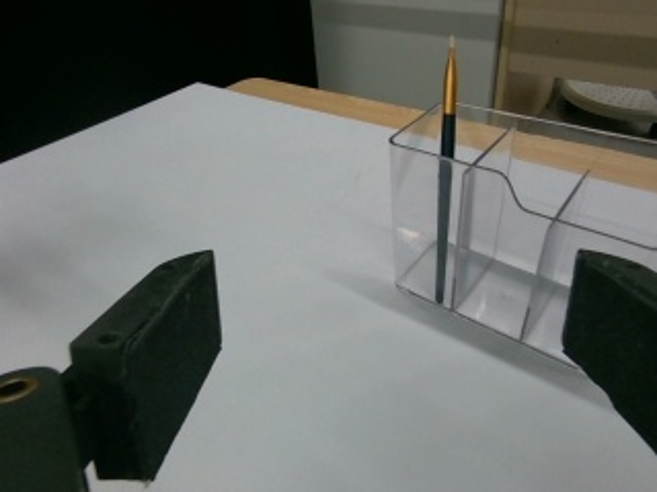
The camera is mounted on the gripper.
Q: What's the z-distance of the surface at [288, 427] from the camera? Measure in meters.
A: It's about 0.215m away.
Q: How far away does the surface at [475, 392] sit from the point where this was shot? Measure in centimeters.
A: Somewhere near 21.7cm.
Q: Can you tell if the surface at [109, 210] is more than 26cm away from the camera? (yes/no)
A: Yes.
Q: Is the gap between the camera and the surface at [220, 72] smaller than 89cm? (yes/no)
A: No.
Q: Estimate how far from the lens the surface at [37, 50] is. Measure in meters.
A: 0.999m or so.
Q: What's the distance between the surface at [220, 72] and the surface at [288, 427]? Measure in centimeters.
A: Roughly 134.1cm in a straight line.
